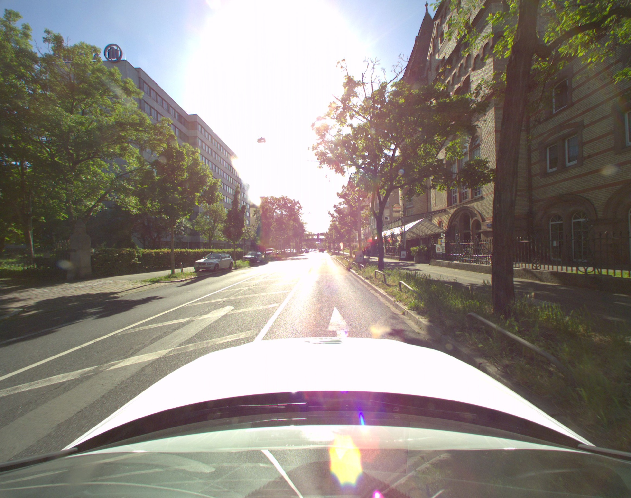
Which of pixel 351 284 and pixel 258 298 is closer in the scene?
pixel 258 298

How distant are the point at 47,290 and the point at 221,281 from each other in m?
6.57

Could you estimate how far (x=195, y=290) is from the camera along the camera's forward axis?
9.65 metres

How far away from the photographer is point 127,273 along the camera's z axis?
15.9 m

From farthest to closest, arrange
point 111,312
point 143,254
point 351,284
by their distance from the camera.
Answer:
point 143,254, point 351,284, point 111,312

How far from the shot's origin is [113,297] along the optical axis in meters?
8.81

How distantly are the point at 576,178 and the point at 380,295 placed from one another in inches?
498

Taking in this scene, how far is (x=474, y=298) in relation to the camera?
16.5ft

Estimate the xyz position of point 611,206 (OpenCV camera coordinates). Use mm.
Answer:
(13009, -1821, 10540)

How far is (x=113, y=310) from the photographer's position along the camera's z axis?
6.64m

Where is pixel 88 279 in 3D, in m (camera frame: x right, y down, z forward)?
(-12.58, 1.72, 12.84)

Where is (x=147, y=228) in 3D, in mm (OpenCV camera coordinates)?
(-27268, -3031, 37310)

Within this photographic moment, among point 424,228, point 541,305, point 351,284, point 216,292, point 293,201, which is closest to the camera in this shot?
point 541,305

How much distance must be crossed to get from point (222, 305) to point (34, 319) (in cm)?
463

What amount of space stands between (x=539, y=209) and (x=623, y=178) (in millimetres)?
3970

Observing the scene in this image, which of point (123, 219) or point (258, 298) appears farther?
point (123, 219)

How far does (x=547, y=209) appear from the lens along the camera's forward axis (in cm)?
1359

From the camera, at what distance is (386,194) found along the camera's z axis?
11973mm

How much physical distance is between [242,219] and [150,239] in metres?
27.6

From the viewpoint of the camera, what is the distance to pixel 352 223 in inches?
912

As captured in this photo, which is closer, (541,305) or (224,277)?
(541,305)

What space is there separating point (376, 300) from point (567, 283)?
5.33 meters

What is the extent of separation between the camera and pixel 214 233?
138 feet
